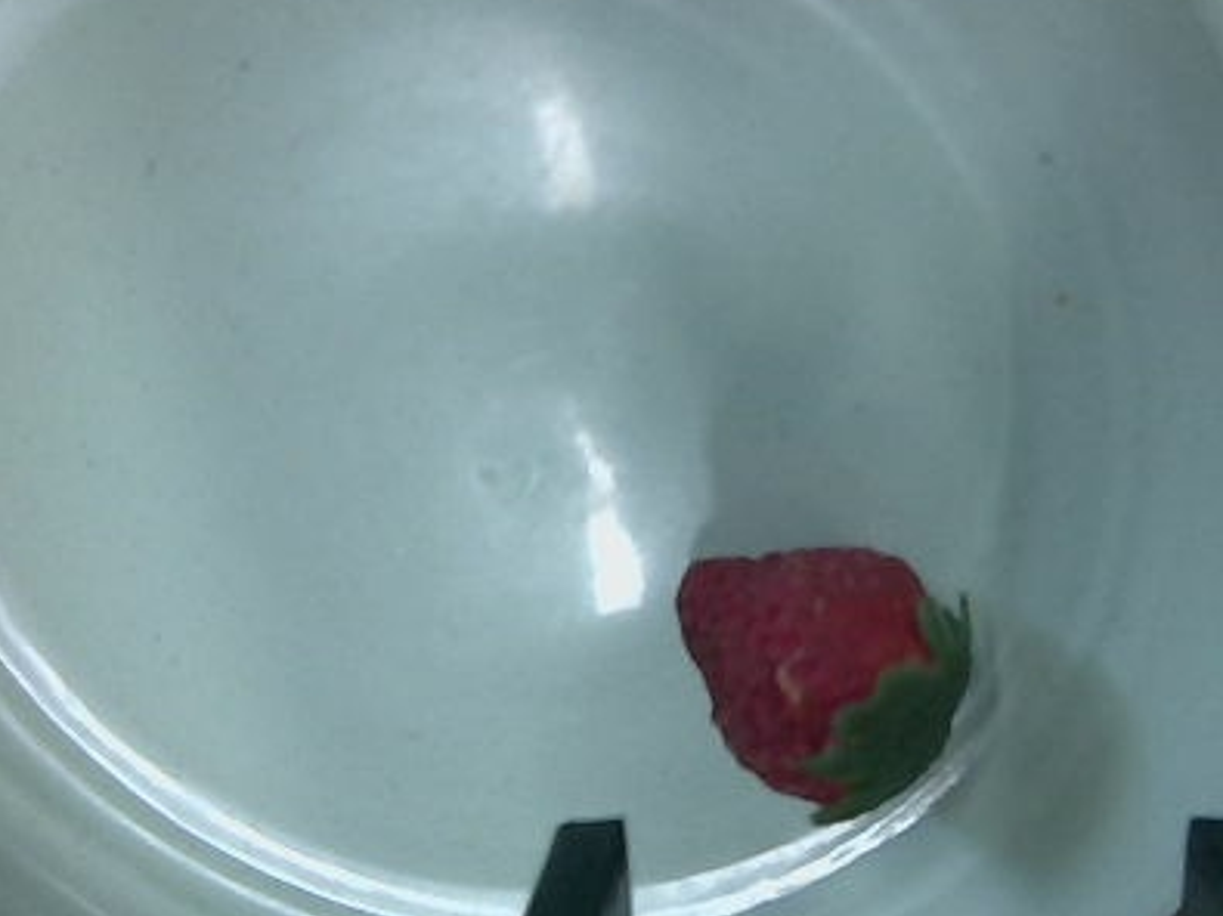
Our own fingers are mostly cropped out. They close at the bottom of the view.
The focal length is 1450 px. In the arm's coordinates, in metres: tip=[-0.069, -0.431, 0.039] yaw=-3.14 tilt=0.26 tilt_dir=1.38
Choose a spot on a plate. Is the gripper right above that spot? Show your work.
Plate: at (363, 236)
Spot straight below the gripper: (910, 798)
Error right in the picture ≈ -0.062 m
Error up in the picture ≈ 0.064 m
Picture right, in the arm's axes = (cos(yaw), sin(yaw)) = (cos(-3.14), sin(-3.14)) = (-1.000, -0.002)
Picture up, in the arm's axes = (-sin(yaw), cos(yaw)) = (0.002, -1.000)
Move = error right × picture right + error up × picture up = -0.062 × (-1.000, -0.002) + 0.064 × (0.002, -1.000) = (0.062, -0.064) m
Goal = tip + move = (-0.069, -0.431) + (0.062, -0.064) = (-0.007, -0.495) m
Length of the move = √(0.062² + (-0.064)²) = 0.089 m
Lined up (within 0.02 m)? 0.089 ≥ 0.02, so no
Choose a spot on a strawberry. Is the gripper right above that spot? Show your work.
Strawberry: at (831, 663)
Spot straight below the gripper: (910, 798)
Error right in the picture ≈ -0.009 m
Error up in the picture ≈ 0.019 m
Picture right, in the arm's axes = (cos(yaw), sin(yaw)) = (cos(-3.14), sin(-3.14)) = (-1.000, -0.002)
Picture up, in the arm's axes = (-sin(yaw), cos(yaw)) = (0.002, -1.000)
Move = error right × picture right + error up × picture up = -0.009 × (-1.000, -0.002) + 0.019 × (0.002, -1.000) = (0.009, -0.019) m
Goal = tip + move = (-0.069, -0.431) + (0.009, -0.019) = (-0.060, -0.450) m
Length of the move = √(0.009² + (-0.019)²) = 0.021 m
Lined up (within 0.02 m)? 0.021 ≥ 0.02, so no
